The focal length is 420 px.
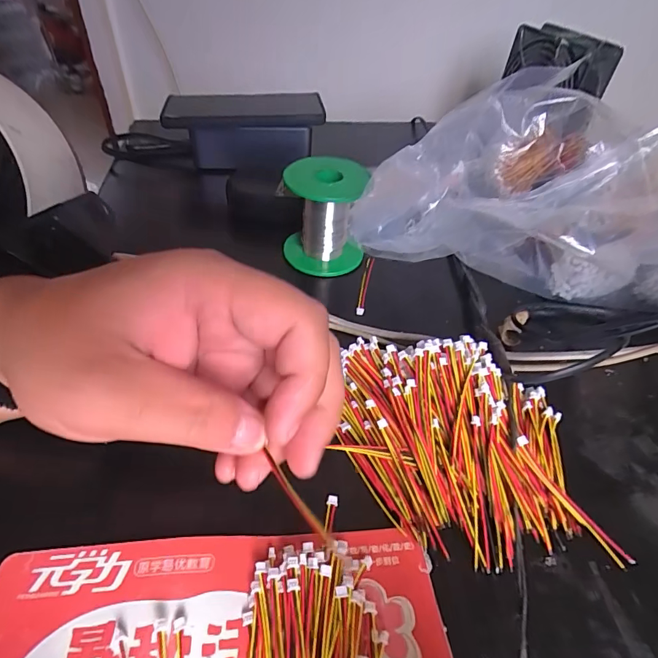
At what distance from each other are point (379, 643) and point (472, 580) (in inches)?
2.10

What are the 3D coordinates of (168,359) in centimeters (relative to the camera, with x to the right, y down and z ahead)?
(-5.5, 1.0, 14.1)

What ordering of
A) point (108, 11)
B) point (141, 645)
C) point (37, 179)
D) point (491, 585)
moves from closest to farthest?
point (141, 645) → point (491, 585) → point (37, 179) → point (108, 11)

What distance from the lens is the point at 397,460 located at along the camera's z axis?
0.229m

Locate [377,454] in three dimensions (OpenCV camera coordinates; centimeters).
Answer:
(2.6, 6.8, 23.1)

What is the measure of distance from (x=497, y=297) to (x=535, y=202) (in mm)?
90

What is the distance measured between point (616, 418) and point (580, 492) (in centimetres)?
6.5

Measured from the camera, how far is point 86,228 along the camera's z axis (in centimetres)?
20.4

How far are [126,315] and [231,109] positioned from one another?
332mm

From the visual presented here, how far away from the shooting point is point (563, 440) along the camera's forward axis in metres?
0.254

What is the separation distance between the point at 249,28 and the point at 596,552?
58.4cm

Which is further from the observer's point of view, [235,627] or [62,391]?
[235,627]

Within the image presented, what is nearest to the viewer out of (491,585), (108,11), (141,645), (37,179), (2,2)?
(141,645)

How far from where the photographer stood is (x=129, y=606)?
17.8cm

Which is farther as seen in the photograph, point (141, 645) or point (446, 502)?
point (446, 502)

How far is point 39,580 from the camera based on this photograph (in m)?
0.184

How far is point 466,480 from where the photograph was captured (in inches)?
8.69

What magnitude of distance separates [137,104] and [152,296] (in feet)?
3.486

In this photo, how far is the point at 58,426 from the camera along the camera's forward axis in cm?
13.1

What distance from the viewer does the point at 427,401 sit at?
24.1 centimetres

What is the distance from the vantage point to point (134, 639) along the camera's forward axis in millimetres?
169

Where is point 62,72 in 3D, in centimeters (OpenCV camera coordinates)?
(-112.4, -108.0, 173.8)

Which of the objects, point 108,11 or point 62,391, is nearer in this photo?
point 62,391
